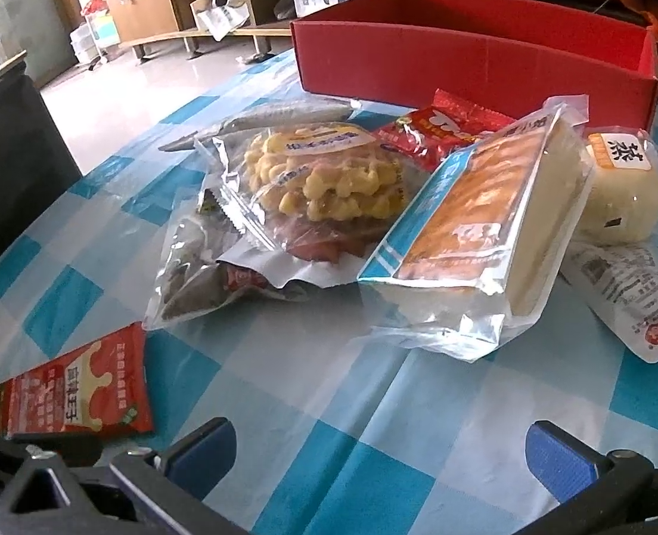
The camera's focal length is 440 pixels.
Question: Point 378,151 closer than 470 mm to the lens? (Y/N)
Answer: Y

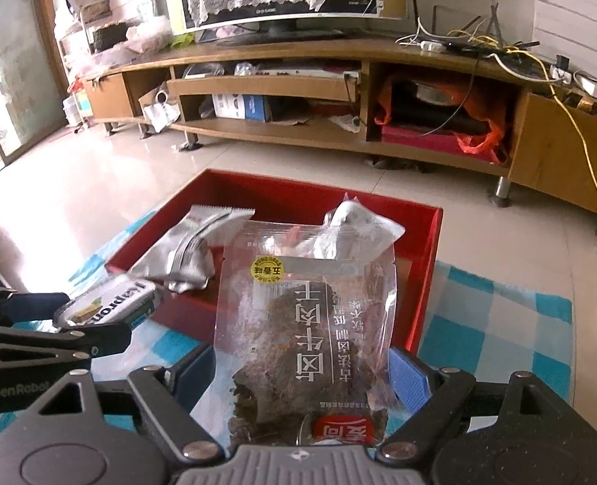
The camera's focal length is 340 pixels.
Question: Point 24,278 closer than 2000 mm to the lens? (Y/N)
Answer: Y

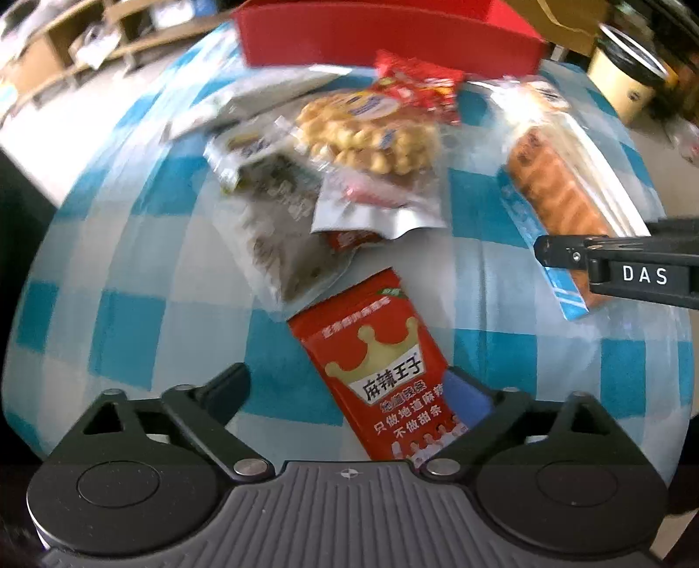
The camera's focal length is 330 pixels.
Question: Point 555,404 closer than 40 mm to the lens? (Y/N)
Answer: N

